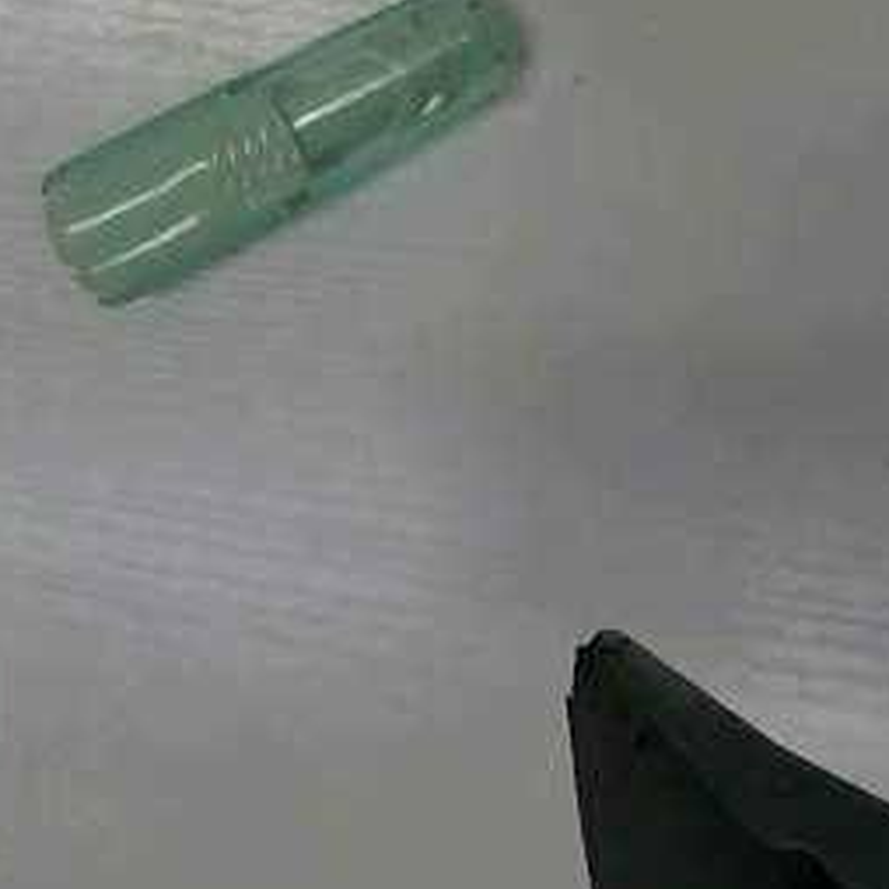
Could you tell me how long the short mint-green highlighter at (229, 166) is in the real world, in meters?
0.087 m

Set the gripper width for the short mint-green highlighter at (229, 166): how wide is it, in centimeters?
2.3 cm

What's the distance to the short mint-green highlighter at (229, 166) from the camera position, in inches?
9.0 in

